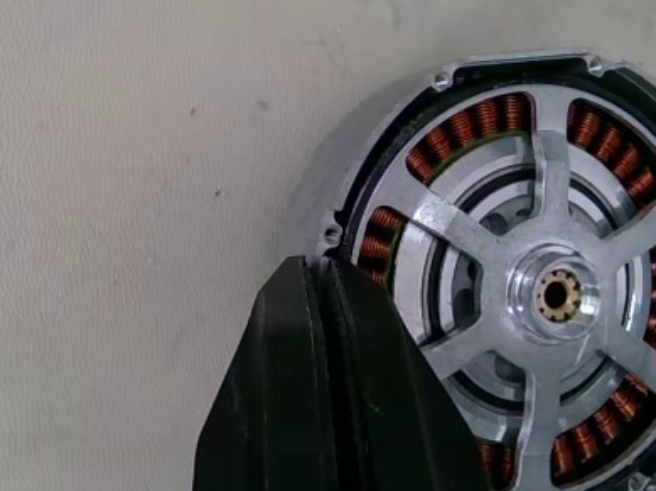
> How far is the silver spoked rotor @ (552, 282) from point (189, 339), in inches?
2.6
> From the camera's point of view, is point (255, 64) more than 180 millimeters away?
No.
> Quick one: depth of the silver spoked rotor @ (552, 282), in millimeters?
116
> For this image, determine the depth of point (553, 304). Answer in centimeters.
11.6
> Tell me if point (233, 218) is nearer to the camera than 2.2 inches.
No.
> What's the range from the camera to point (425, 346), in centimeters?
11.4
